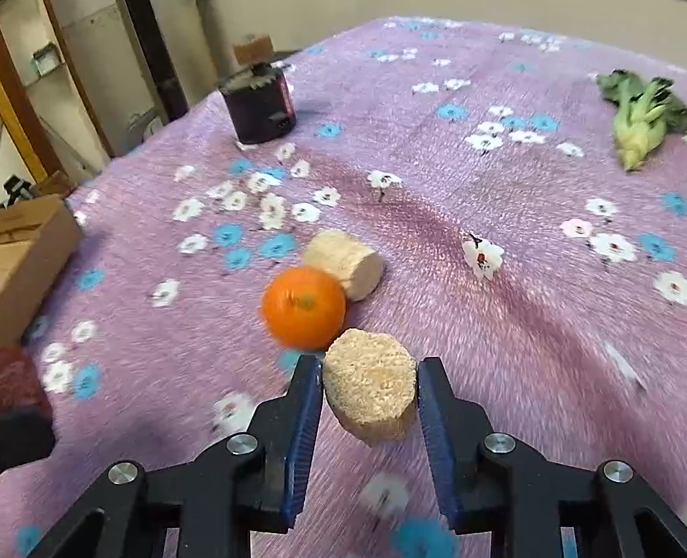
The photo places the spot at pixel (645, 99) at a depth of 243mm.
Depth-wise, of the spot at pixel (106, 115) and the spot at pixel (186, 339), the nearer is the spot at pixel (186, 339).
The depth of the spot at pixel (631, 416) is 112mm.
Comparing the spot at pixel (638, 446) and the spot at pixel (238, 345), the more distant object is the spot at pixel (238, 345).
Between the spot at pixel (238, 345) and the spot at pixel (645, 99), the distance is 357mm.
Seen from the camera, the spot at pixel (479, 292) lies at a depth of 182mm.
The distance from the spot at pixel (638, 446) to the spot at pixel (631, 416) is 12mm.
